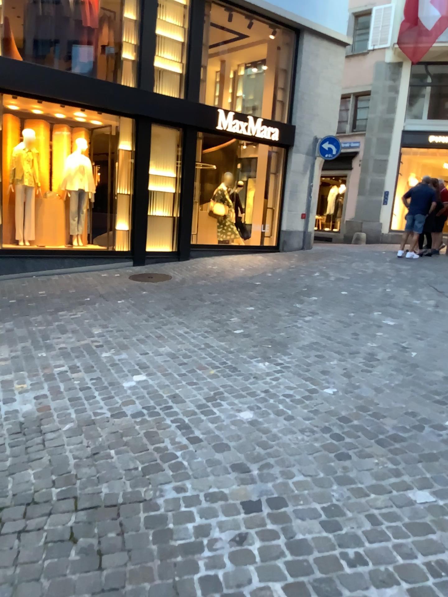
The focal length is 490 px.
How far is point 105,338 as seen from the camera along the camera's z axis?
4.85 m

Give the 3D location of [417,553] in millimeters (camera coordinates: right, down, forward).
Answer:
(730, 978, 1850)

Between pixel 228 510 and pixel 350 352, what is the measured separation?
2445mm

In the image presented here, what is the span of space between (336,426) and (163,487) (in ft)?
3.65

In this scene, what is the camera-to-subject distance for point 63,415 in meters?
3.15

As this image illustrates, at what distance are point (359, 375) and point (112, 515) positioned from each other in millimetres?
2225

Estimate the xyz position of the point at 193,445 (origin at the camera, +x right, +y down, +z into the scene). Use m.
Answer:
(-0.16, 0.84, 2.71)

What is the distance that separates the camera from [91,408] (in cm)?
324

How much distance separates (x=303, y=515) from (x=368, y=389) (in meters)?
1.53

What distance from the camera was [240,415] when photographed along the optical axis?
3.07 metres

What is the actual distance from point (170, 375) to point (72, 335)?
1608mm

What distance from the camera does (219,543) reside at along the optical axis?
1.94 metres

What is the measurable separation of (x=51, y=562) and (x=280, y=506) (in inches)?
37.3

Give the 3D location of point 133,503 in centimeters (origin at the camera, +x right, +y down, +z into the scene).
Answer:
(-40, 94, 220)

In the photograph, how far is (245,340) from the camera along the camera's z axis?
466cm

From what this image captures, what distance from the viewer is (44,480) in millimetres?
2406

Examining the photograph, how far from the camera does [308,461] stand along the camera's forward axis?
2.52m

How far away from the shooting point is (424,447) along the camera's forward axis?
2.63 meters
